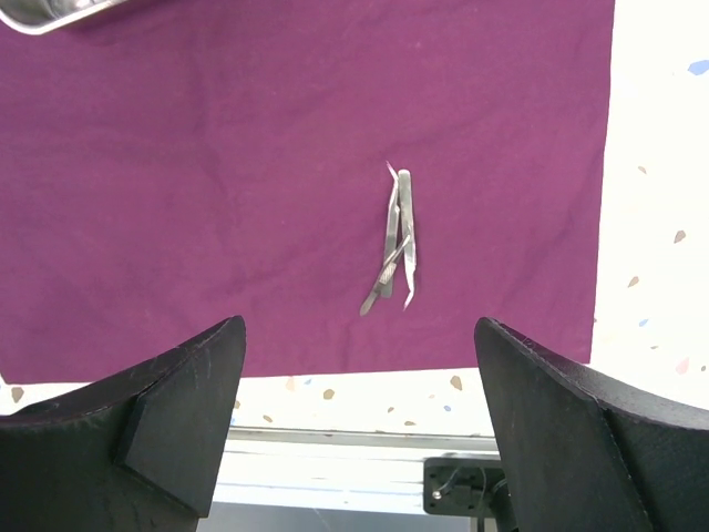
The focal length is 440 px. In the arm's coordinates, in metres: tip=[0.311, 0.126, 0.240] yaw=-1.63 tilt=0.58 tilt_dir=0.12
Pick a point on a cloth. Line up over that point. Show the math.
Cloth: at (195, 149)
Where the gripper would land: (392, 213)
Error right in the image ≈ -0.164 m
Error up in the image ≈ 0.051 m
Image right, in the arm's axes = (cos(yaw), sin(yaw)) = (cos(-1.63), sin(-1.63)) = (-0.059, -0.998)
Image up, in the arm's axes = (-sin(yaw), cos(yaw)) = (0.998, -0.059)
Move = error right · image right + error up · image up = -0.164 · (-0.059, -0.998) + 0.051 · (0.998, -0.059) = (0.061, 0.161) m
Target = tip + move = (0.311, 0.126) + (0.061, 0.161) = (0.372, 0.287) m
Length of the move = √(0.061² + 0.161²) = 0.172 m
Lined up before the move (within 0.02 m)? 0.172 ≥ 0.02, so no
